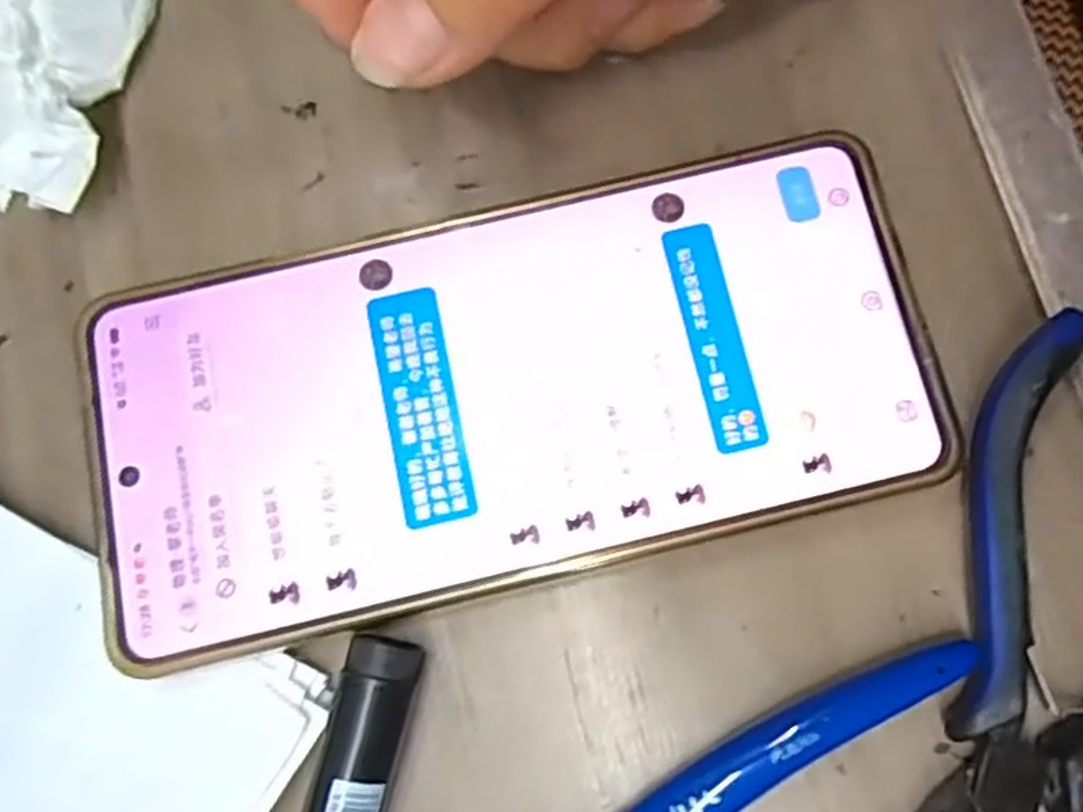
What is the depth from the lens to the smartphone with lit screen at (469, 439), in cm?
18.0
